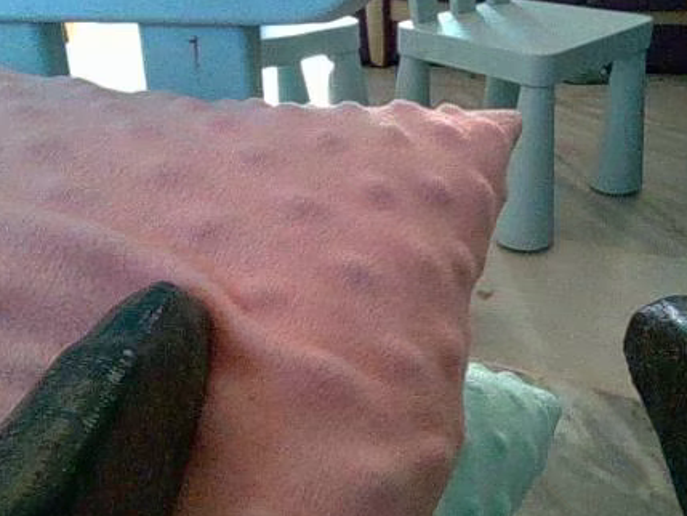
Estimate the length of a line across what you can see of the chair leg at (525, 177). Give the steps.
Real span ≈ 24.2 cm
Edges: (525, 87), (525, 250)
Apparent span = 250 - 87 = 163 px
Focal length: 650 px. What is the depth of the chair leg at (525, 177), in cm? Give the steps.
Depth = focal length · real span / apparent span = 650 · 24.2 / 163 = 96.5 cm
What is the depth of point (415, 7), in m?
1.028
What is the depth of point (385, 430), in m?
0.106
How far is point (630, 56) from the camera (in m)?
1.001
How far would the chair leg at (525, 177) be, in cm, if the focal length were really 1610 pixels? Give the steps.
Depth = focal length · real span / apparent span = 1610 · 24.2 / 163 = 239.0 cm
